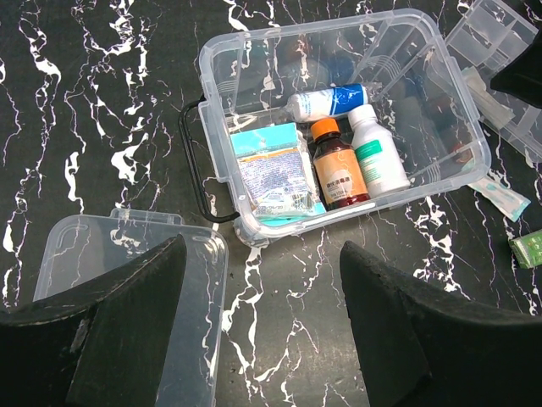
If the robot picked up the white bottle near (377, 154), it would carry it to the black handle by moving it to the left in the frame.
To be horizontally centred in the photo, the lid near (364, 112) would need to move left.
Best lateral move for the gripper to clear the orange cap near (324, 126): left.
